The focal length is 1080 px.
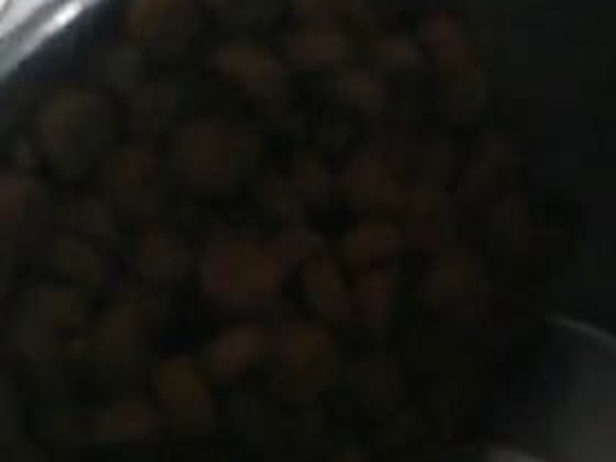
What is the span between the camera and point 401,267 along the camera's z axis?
0.101m

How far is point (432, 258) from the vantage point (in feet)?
0.342

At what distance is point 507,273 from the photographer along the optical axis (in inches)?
4.15

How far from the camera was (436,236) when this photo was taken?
0.347ft

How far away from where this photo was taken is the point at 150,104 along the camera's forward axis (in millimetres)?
98

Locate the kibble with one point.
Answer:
[240, 249]

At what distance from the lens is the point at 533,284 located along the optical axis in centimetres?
10.8
